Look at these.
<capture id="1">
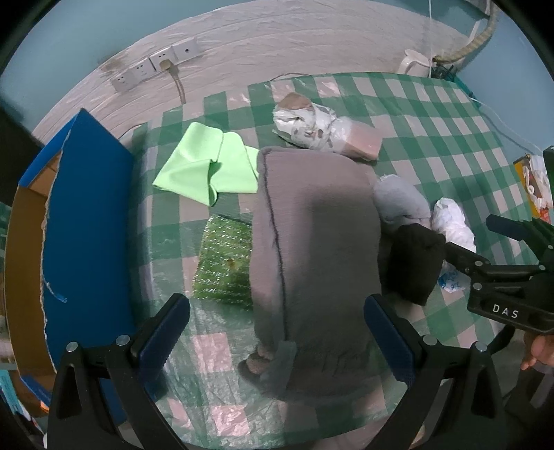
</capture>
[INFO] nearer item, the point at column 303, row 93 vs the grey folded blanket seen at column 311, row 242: The grey folded blanket seen at column 311, row 242
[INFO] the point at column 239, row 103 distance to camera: 22.9 centimetres
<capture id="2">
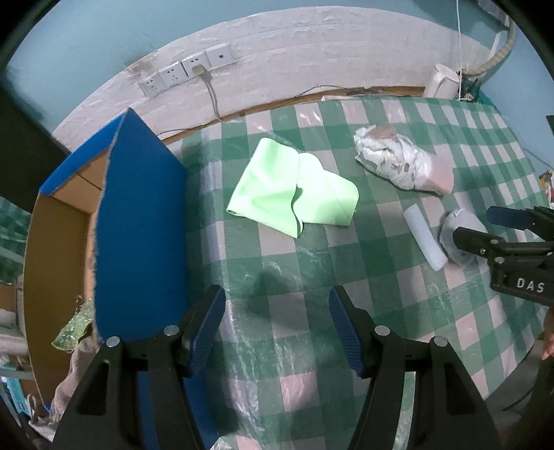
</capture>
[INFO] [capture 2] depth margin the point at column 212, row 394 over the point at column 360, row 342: 8.0 centimetres
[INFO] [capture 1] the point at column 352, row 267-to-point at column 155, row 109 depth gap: 51.8 centimetres
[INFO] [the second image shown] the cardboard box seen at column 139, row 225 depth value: 13.1 centimetres
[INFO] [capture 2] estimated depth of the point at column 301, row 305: 16.7 centimetres
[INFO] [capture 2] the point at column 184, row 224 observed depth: 20.8 centimetres
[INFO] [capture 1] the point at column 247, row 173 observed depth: 20.9 centimetres
